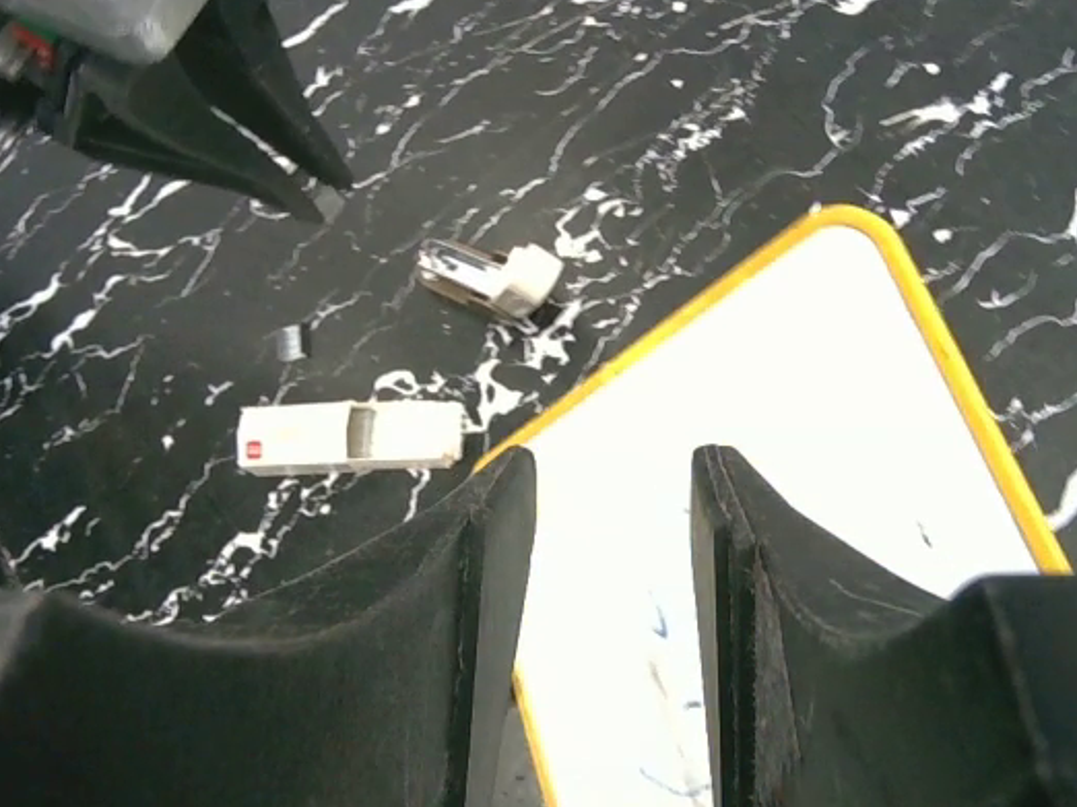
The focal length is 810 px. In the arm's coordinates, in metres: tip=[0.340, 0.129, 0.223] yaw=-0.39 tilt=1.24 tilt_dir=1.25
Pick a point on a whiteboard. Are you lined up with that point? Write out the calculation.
Whiteboard: at (822, 403)
Where the gripper would land if lowered straight down: (716, 577)
Offset right in the picture ≈ 0.043 m
Offset up in the picture ≈ 0.035 m
Picture right, in the arm's axes = (cos(yaw), sin(yaw)) = (cos(-0.39), sin(-0.39)) = (0.925, -0.380)
Picture up, in the arm's axes = (-sin(yaw), cos(yaw)) = (0.380, 0.925)
Move = offset right × picture right + offset up × picture up = 0.043 × (0.925, -0.380) + 0.035 × (0.380, 0.925) = (0.053, 0.016) m
Goal = tip + move = (0.340, 0.129) + (0.053, 0.016) = (0.393, 0.145) m
Length of the move = √(0.053² + 0.016²) = 0.055 m
Lined up (within 0.02 m)? 0.055 ≥ 0.02, so no
